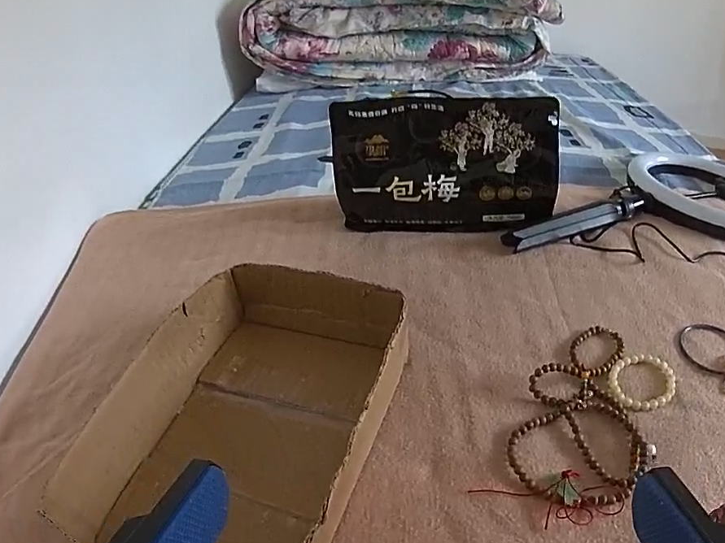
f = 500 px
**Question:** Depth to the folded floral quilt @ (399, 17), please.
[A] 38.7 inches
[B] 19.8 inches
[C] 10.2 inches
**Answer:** A

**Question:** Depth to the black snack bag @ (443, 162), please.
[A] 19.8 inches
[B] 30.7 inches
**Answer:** A

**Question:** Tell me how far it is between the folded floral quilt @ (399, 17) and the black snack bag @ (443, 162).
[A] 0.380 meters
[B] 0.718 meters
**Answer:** B

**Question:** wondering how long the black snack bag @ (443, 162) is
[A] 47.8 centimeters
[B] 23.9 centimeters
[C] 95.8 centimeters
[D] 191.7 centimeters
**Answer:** B

